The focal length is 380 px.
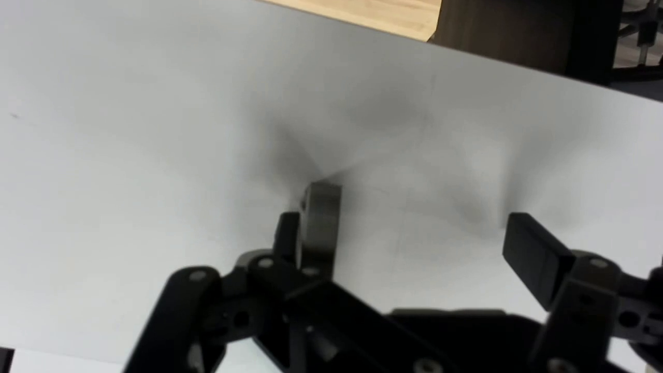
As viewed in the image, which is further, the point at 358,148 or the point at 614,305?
the point at 358,148

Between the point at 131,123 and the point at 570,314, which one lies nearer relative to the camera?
the point at 570,314

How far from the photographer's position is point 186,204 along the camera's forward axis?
0.562ft

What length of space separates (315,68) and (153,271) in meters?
0.118

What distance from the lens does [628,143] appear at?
173 mm

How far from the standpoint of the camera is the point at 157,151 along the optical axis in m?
0.167

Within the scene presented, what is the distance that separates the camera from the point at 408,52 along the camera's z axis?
16.2cm

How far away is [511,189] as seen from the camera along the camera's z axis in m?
0.175

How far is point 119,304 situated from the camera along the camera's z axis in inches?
6.99

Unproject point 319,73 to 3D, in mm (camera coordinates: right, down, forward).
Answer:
(-6, -49, 163)

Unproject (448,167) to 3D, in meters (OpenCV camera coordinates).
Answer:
(0.052, -0.009, 0.172)

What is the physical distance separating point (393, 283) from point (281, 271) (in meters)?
0.086

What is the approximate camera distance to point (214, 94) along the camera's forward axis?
0.534 feet

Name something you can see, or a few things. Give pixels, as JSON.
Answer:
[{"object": "bar handle", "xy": [323, 217]}]

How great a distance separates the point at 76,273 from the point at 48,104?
0.076m

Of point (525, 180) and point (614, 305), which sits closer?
point (614, 305)

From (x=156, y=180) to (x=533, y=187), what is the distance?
0.560ft

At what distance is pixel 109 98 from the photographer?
161mm
